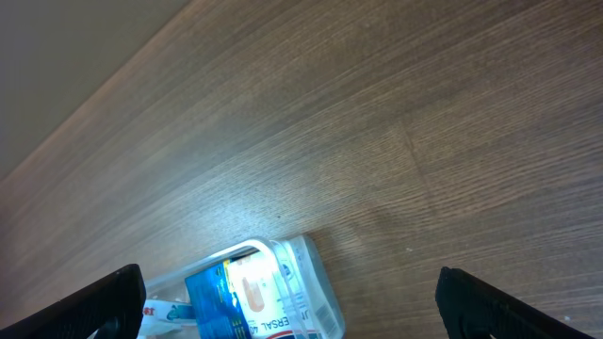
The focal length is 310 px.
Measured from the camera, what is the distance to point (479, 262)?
0.841 ft

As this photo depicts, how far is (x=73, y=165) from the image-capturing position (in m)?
0.536

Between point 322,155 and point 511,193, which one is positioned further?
point 322,155

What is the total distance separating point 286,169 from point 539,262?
0.239 metres

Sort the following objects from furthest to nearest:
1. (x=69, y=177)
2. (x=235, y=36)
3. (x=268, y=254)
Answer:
(x=69, y=177) → (x=235, y=36) → (x=268, y=254)

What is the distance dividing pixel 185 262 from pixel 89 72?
0.337 metres

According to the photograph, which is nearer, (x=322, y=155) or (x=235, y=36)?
(x=322, y=155)

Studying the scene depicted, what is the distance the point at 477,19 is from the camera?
0.263 meters

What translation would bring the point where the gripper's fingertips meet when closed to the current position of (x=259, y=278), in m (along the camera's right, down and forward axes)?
(-0.038, 0.072, 0.200)

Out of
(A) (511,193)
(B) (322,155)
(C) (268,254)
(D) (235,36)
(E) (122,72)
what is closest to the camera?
(A) (511,193)

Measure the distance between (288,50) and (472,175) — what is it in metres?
0.229

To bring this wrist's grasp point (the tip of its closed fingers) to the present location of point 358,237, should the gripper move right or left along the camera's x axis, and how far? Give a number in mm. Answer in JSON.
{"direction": "right", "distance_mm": 59}

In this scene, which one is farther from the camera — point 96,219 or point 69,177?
point 69,177

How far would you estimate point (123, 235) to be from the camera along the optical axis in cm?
46.7

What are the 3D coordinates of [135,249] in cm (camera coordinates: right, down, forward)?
(-24.5, 12.1, 45.5)

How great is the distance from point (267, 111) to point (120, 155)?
0.908 feet

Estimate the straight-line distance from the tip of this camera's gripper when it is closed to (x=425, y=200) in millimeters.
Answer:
215

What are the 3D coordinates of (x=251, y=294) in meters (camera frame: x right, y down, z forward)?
(-0.047, 0.124, 0.299)

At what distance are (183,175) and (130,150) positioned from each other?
120 mm

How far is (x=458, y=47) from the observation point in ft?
0.881

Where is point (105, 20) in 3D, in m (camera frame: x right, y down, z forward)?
(-0.259, -0.199, 0.407)

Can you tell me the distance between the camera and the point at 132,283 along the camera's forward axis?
8.7 centimetres

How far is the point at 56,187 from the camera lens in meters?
0.562

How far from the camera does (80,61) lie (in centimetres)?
45.4

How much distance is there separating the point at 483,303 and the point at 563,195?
22.5 centimetres

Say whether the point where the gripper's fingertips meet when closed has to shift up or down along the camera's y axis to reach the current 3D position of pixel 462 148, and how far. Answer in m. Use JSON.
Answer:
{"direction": "up", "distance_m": 0.052}

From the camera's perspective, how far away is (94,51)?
444 mm
